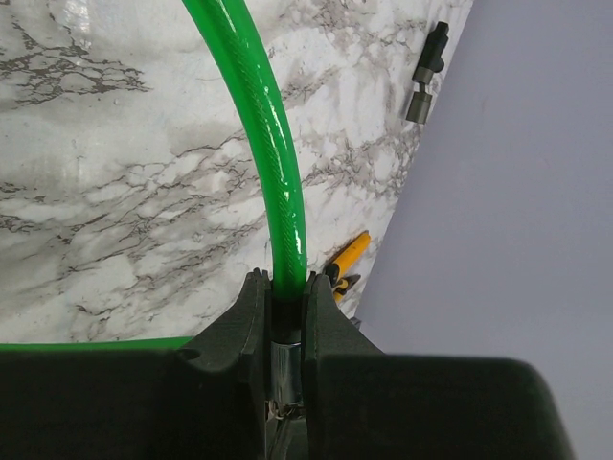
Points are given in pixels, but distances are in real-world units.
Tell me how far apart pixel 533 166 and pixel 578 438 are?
1.572 feet

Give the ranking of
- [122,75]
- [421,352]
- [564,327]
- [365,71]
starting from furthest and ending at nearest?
[421,352]
[564,327]
[365,71]
[122,75]

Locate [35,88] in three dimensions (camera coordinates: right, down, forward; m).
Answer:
(-0.118, -0.063, 0.160)

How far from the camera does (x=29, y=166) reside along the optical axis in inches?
6.71

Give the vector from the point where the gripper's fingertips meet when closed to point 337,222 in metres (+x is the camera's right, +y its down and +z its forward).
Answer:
(0.044, -0.035, 0.357)

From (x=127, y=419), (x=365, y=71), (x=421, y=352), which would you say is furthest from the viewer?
(x=421, y=352)

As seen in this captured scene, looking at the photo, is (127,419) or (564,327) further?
(564,327)

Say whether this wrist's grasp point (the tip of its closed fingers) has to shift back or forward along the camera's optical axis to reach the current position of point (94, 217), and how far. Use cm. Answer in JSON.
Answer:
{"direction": "forward", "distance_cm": 5.9}

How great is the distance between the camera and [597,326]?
60.5 cm

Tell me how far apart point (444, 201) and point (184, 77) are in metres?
0.575

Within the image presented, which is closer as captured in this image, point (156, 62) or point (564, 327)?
point (156, 62)

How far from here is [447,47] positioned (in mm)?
582

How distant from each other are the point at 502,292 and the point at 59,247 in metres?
0.679

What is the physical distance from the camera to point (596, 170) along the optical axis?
0.573 m

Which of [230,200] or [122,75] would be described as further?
[230,200]

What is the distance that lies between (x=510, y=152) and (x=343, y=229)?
0.331m

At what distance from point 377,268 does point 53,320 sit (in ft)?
2.098

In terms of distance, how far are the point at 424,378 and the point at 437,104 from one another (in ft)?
2.357

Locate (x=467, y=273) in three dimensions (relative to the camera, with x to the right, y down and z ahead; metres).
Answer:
(0.294, 0.072, 0.695)

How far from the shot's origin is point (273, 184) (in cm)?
11.1

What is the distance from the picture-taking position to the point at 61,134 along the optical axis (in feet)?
0.577

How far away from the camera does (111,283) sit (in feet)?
0.777

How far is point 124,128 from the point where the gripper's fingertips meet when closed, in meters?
0.131

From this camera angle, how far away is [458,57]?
641 millimetres

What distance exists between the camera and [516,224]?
64.0cm

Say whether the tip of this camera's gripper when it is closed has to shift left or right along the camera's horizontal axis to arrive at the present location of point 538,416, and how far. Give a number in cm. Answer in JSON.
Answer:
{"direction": "right", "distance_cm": 2.5}

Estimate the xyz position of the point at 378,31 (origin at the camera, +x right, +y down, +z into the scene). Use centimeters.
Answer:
(7.1, -20.9, 38.3)
